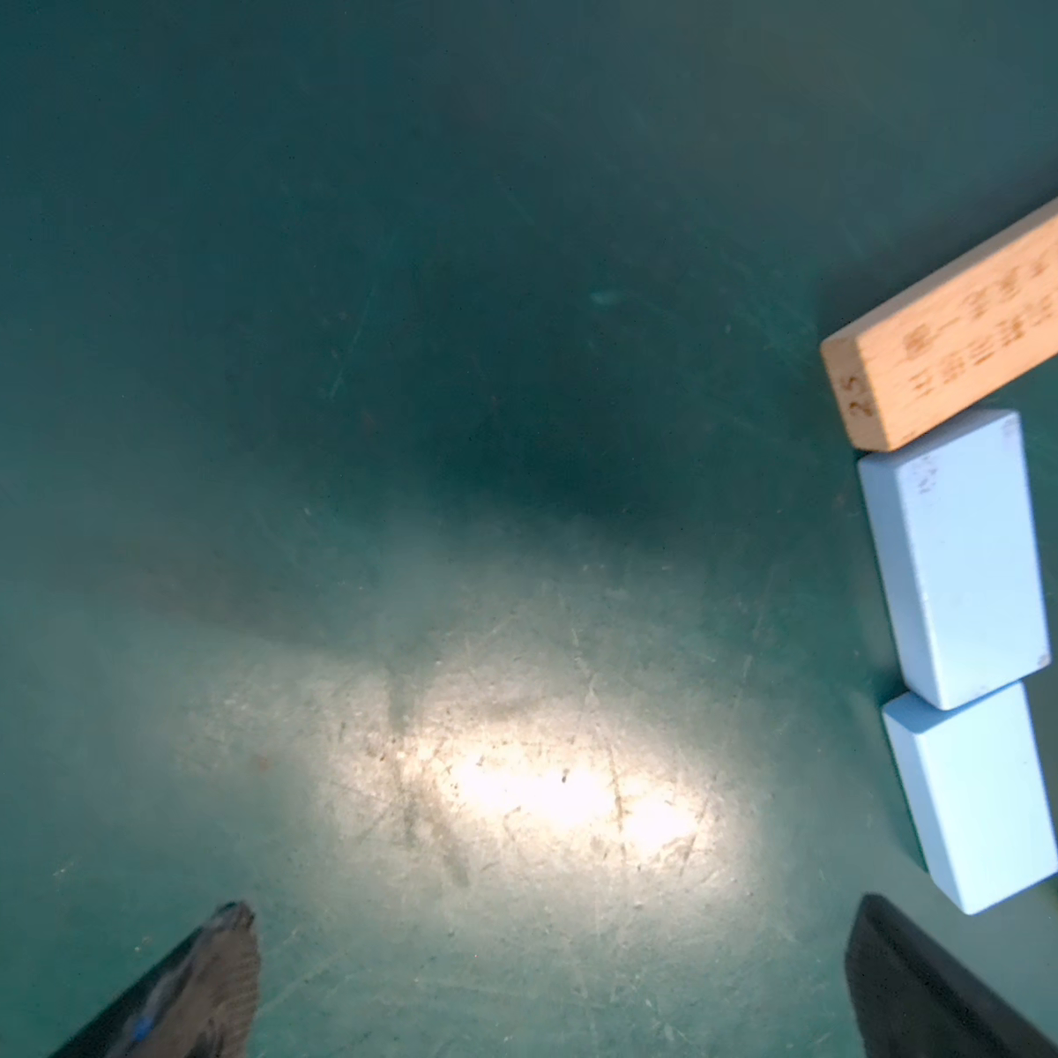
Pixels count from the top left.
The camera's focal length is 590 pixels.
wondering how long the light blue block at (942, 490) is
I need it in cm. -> 6.2
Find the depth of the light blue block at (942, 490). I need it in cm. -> 12.7
